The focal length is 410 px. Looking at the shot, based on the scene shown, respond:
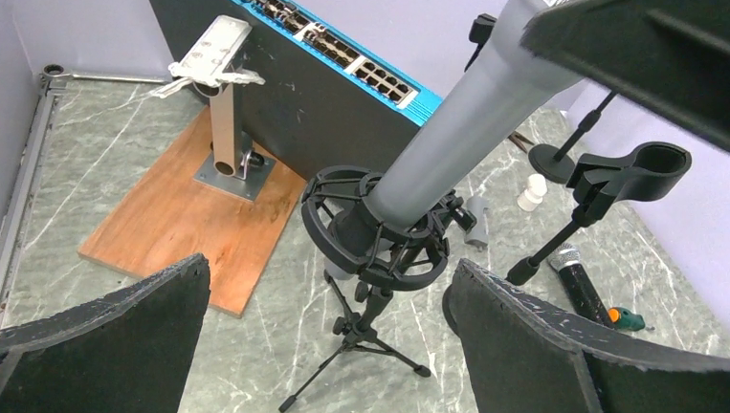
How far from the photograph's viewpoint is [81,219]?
54.3 cm

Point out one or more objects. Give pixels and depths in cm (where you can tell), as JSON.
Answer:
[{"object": "microphone", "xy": [451, 135], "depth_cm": 19.2}, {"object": "stand", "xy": [326, 226]}]

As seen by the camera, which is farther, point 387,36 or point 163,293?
point 387,36

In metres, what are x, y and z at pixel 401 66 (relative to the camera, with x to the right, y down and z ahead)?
(0.076, -0.297, 0.884)

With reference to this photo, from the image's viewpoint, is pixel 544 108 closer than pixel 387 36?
No

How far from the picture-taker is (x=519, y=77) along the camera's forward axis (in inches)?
6.54

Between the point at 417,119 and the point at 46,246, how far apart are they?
490 millimetres

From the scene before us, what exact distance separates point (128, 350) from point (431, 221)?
0.552 ft

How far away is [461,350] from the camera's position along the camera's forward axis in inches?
23.07

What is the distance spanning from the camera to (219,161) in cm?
57.3

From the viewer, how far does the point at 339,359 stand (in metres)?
0.528

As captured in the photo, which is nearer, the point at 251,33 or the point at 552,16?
the point at 552,16

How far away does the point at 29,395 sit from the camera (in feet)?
0.201

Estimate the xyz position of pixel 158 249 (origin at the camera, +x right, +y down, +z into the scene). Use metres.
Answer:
(-0.275, 0.058, 0.535)

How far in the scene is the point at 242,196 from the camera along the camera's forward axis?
0.625 meters

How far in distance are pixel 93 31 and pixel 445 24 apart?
637 millimetres

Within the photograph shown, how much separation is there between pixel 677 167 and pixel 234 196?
0.540 meters

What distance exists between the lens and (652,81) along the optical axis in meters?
0.141
